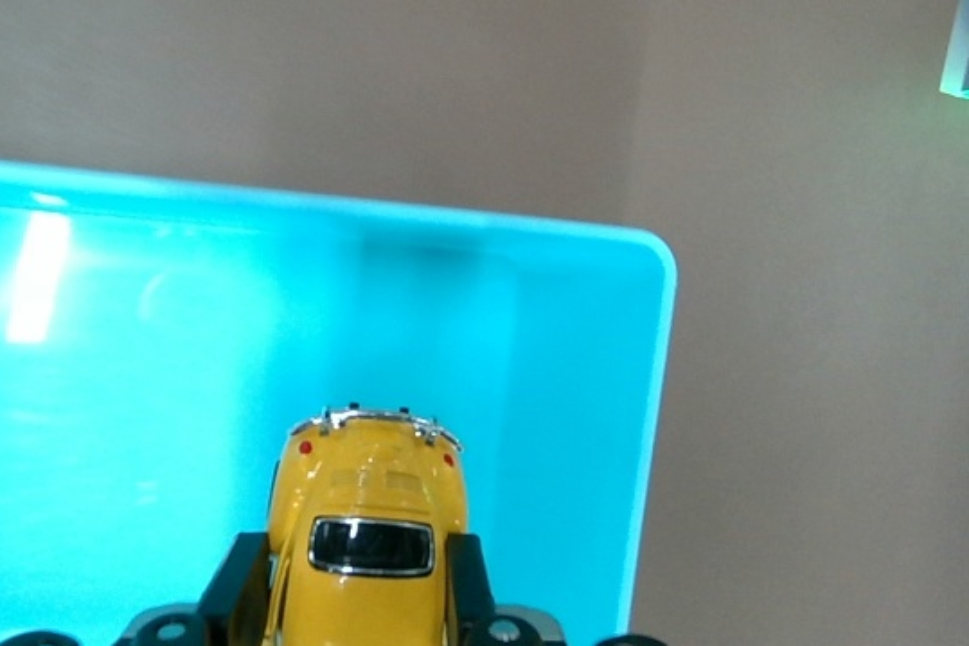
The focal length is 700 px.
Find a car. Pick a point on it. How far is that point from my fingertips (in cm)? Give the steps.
Where the fingertips would meet: at (355, 573), depth: about 16.4 cm
Car: at (367, 499), depth: about 14.0 cm
Forward = object depth - fingertip depth = 14.0 - 16.4 = -2.4 cm
Right of the fingertips: about 0.4 cm
Down from the fingertips: about -2.4 cm
Distance = sqrt(forward^2 + right^2 + down^2) = sqrt((-2.4)^2 + 0.4^2 + (-2.4)^2) = 3.4 cm
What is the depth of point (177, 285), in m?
0.27
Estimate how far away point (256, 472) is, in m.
0.29
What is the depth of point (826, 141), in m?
0.34
